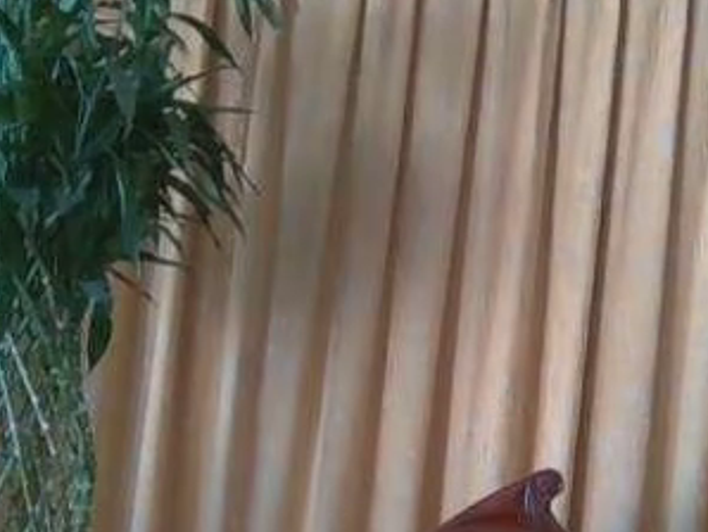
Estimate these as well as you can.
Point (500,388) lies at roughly 7.6 ft from the camera.
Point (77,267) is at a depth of 6.1 ft.
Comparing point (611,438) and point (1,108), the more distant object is point (611,438).
